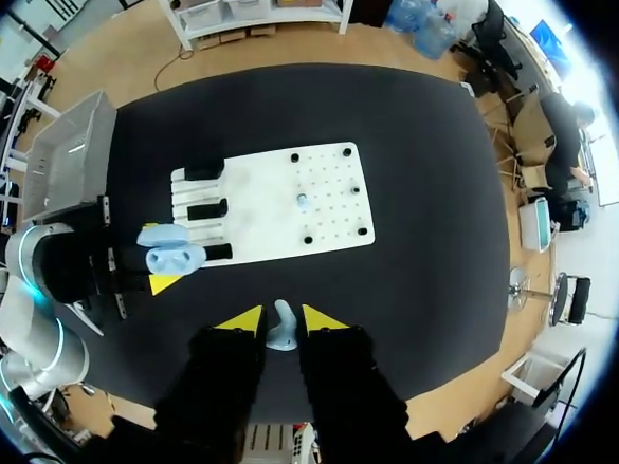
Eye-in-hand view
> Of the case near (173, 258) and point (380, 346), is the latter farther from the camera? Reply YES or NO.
YES
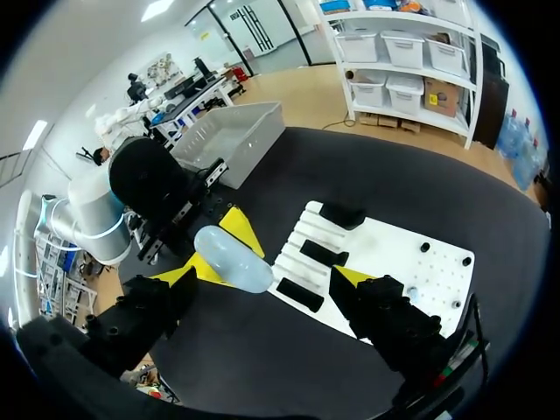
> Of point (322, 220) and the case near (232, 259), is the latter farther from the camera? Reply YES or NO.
NO
